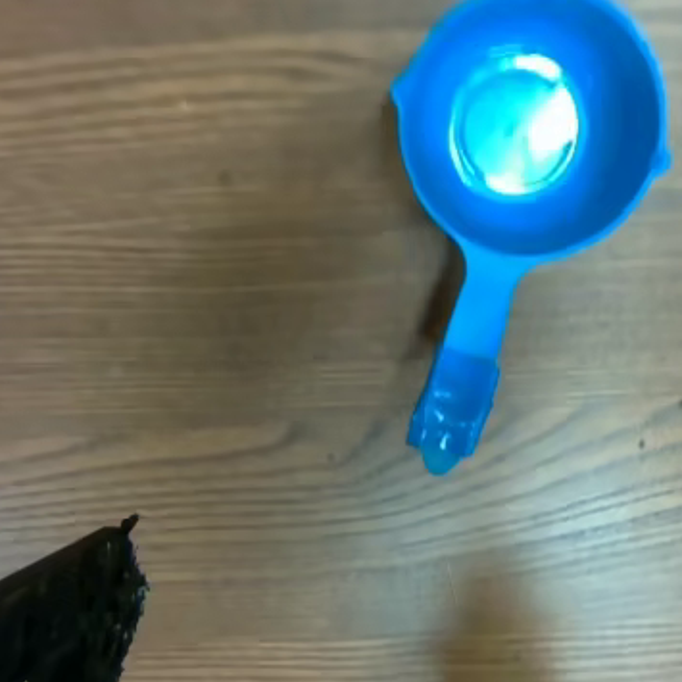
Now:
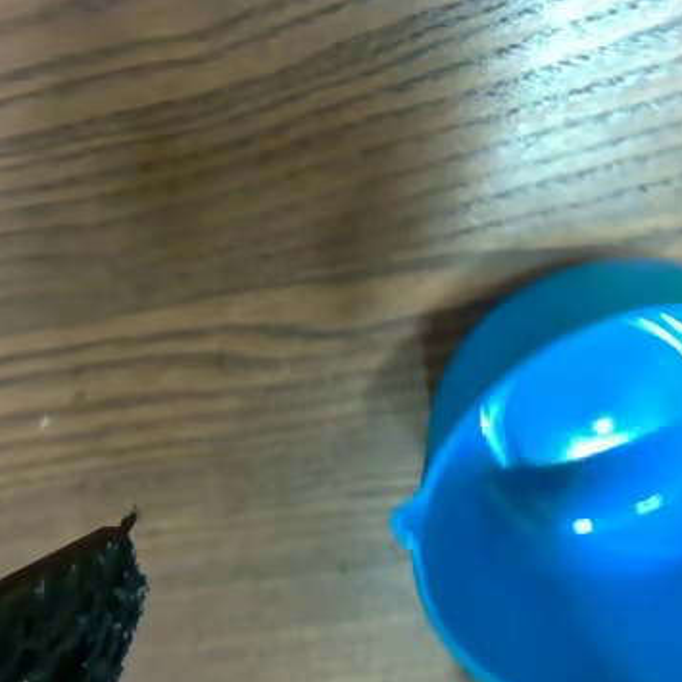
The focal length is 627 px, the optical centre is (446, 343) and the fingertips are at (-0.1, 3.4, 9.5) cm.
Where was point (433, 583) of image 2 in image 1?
[410, 144]
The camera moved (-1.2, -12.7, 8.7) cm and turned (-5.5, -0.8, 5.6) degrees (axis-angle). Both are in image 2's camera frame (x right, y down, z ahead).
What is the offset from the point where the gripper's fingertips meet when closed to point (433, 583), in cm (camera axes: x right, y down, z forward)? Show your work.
In image 1: (410, 144)
Lens distortion: small
Without the rotation = (410, 144) rotated by (5.5, 0.8, -5.6) degrees = (395, 80)
Parallax in y = 80 - 583 = -503 px
Pixels from centre = 80 - 343 = -263 px
Depth = (focal length * move down - pixels from centre * move ahead) / parallax = (627 * (-12.7) - (-263) * 8.7) / (-503) = (-7962.9 - (-2288.1)) / (-503) = -5674.8 / (-503) = 11.3 cm
Right of the camera = (x - centre x) * depth / focal length = (433 - 446) * 11.3 / 627 = -0.2 cm
Down from the camera = (y - centre y) * depth / focal length = (583 - 343) * 11.3 / 627 = 4.3 cm
From the fingertips = (right, down, depth) - fingertips = (-0.2, 4.3, 11.3) - (-0.1, 3.4, 9.5) = (-0.1, 0.9, 1.8) cm
Is that point where the fingertips would close? maybe
